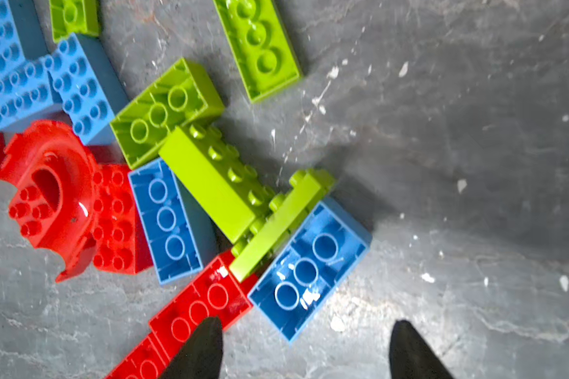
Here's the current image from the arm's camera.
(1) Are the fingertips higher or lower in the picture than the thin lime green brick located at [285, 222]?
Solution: In the picture, the fingertips appear lower than the thin lime green brick located at [285, 222].
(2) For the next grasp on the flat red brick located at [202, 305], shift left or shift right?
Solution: I'd say left.
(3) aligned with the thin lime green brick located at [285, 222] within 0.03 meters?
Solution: Yes.
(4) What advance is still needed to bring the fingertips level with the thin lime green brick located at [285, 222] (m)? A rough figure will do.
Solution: Looks like 0.06 meters.
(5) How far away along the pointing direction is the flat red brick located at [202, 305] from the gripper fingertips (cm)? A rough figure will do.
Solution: Around 7 centimeters forward.
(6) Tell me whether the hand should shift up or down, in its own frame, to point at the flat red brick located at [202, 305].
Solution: Go down.
